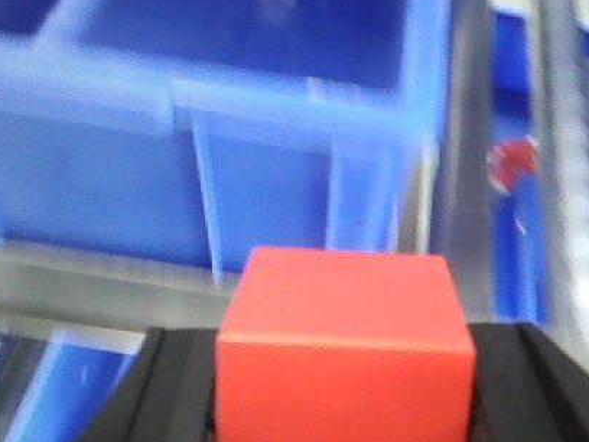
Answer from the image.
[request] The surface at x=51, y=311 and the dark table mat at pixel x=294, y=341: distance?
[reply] I don't see any dark table mat in this image.
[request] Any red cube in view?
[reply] Yes
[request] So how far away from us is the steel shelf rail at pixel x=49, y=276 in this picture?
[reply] 18 inches
